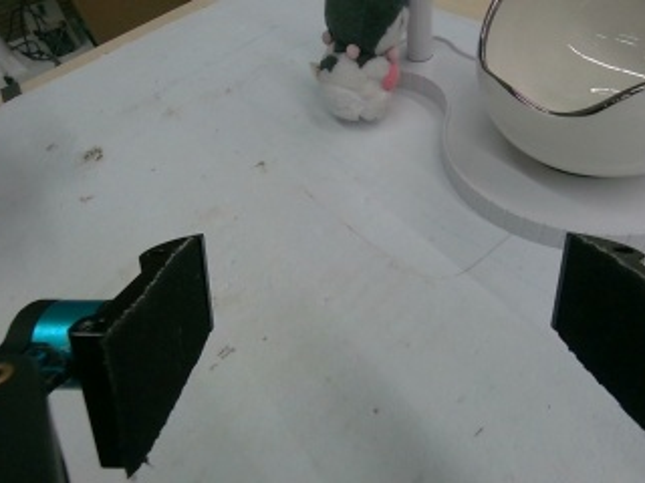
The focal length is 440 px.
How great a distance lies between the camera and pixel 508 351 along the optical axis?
20.0cm

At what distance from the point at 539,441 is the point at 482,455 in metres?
0.024

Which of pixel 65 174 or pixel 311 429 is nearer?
pixel 311 429

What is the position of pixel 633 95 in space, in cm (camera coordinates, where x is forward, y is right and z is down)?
(17.1, 12.5, -5.9)

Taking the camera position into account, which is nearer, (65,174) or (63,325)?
(63,325)

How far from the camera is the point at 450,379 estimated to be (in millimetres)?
198

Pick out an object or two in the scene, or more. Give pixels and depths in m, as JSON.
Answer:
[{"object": "flat white round base plate", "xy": [533, 202], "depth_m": 0.235}]

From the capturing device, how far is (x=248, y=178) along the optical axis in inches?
12.13

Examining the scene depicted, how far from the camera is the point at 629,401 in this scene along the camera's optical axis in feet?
0.258

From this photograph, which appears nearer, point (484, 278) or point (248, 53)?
point (484, 278)

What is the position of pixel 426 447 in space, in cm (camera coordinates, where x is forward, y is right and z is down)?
(18.2, 4.4, 8.7)

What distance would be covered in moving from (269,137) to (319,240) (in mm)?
113

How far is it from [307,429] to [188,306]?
5.05 inches

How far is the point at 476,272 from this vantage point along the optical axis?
23.0 cm

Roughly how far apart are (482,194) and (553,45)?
105 mm

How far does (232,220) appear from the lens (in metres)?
0.285

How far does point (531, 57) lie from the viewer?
0.859 ft

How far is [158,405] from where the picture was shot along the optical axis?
0.078 meters
